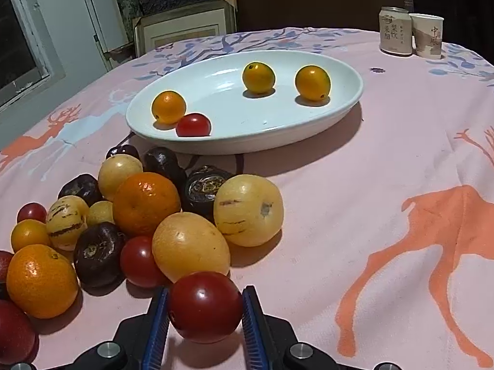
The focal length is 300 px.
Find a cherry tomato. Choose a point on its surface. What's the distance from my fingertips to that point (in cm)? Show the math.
Where the fingertips would meet: at (208, 302), depth ≈ 12.9 cm
Cherry tomato: at (205, 301), depth ≈ 10.5 cm
Forward = object depth − fingertip depth = 10.5 − 12.9 = -2.4 cm
Right of the fingertips ≈ -0.1 cm
Down from the fingertips ≈ -0.7 cm
Total distance = √(forward² + right² + down²) = √((-2.4)² + (-0.1)² + (-0.7)²) = 2.5 cm
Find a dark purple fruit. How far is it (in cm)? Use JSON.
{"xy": [98, 247], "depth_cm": 17.3}
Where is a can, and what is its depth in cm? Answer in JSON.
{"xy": [393, 20], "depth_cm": 35.6}
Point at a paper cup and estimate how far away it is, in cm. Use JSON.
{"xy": [428, 27], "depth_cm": 33.1}
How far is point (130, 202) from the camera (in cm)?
17.9
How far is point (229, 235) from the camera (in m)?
0.160
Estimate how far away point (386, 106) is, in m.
0.265
